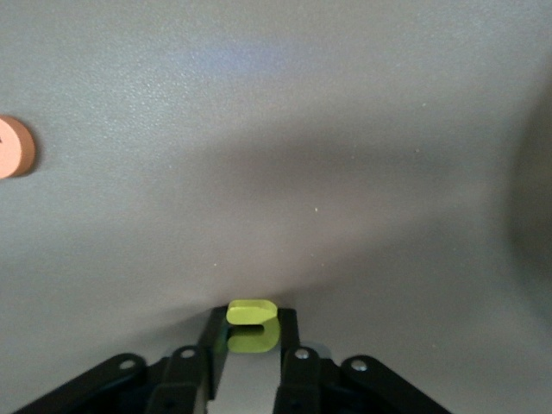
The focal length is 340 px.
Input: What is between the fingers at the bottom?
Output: A yellow-green, S-like piece
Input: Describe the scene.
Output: A black gripper at the bottom has a small yellow-green, S-like piece between its fingers. The surface is plain grey with soft shadows and a few tiny specks. A rounded orange object is partly visible at the left edge.
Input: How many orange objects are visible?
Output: One
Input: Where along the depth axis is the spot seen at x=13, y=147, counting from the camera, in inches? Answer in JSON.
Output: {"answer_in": 5.1}
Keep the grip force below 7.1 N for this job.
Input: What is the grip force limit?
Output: The grip force must stay below 7.1 N.
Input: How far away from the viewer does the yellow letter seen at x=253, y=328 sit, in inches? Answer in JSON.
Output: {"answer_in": 6.1}
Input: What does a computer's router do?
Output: Forwards data between networks
